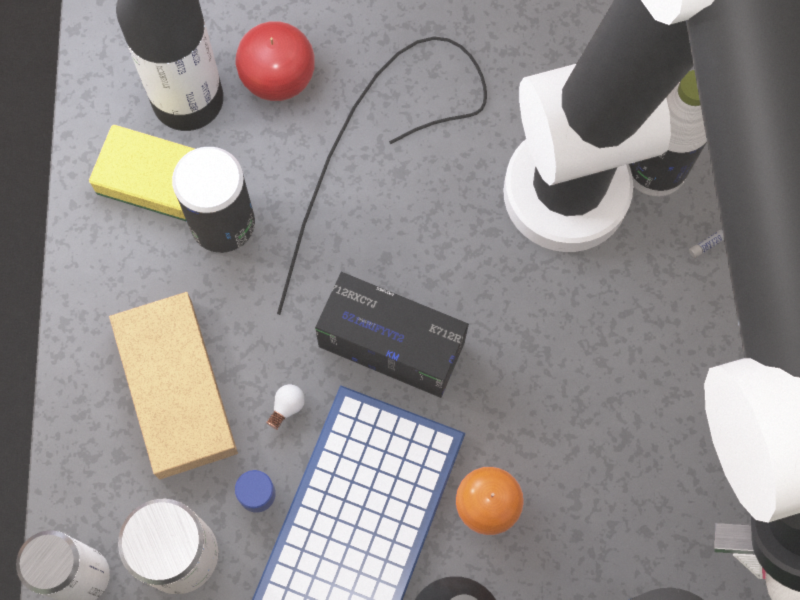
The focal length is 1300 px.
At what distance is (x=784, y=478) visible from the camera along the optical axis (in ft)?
2.41

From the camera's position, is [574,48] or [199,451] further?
[574,48]

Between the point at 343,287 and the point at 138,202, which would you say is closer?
the point at 343,287

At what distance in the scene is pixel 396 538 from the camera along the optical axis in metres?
1.21

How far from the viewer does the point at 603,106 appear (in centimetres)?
101.7

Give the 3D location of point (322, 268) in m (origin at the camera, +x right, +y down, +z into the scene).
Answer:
(-0.078, -0.032, 1.307)

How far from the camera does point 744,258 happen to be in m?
0.76

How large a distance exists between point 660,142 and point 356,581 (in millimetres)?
486

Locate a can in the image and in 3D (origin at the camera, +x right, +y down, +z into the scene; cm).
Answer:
[62,567], at (-28.3, 22.4, 108.6)

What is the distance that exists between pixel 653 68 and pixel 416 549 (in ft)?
1.72

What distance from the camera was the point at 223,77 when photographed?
4.490 ft

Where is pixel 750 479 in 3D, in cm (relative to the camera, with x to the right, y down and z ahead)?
(21.0, 10.8, 77.7)

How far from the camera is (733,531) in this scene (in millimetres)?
908

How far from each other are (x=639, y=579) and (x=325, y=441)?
324mm

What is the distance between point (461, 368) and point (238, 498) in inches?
9.91

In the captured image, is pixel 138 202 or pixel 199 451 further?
pixel 138 202

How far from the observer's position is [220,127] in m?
1.35

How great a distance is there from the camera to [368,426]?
1.24 meters
